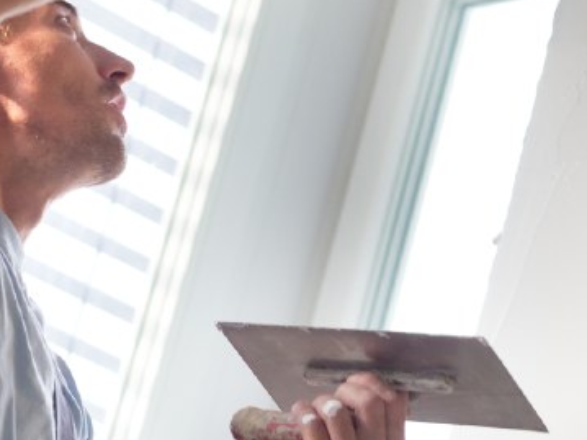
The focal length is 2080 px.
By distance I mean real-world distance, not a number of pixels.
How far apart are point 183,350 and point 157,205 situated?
163 millimetres

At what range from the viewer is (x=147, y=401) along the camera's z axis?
7.20 ft

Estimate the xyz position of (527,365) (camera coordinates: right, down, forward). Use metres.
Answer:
(0.20, 0.13, 1.80)

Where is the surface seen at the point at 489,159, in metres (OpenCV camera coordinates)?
(0.21, -0.07, 2.26)

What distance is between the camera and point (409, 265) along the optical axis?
2300mm

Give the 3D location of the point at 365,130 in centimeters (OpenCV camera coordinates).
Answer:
(8, -10, 239)

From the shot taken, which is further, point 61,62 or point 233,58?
point 233,58

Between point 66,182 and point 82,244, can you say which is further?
point 82,244

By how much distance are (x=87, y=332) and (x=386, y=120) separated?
433mm

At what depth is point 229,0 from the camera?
2.34m

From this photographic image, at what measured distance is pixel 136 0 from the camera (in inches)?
88.6

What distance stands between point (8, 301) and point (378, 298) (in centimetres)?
77

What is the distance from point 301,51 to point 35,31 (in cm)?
58

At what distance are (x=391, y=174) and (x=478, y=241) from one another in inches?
6.3

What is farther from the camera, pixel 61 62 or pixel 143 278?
pixel 143 278

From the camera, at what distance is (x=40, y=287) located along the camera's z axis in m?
2.14

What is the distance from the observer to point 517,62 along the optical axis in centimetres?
229

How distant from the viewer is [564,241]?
182 centimetres

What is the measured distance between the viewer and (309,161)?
2.36 metres

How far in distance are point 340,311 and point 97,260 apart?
0.29 metres

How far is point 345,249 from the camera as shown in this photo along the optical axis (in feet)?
7.68
